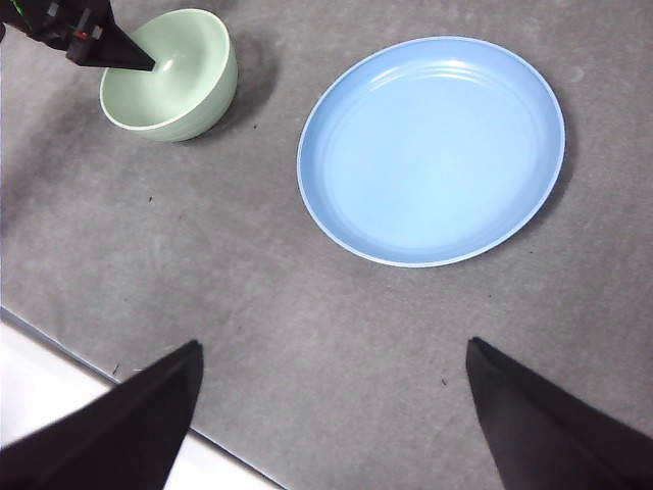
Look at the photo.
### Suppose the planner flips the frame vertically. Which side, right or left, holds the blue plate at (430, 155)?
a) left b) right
b) right

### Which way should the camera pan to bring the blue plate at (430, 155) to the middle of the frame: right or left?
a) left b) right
b) right

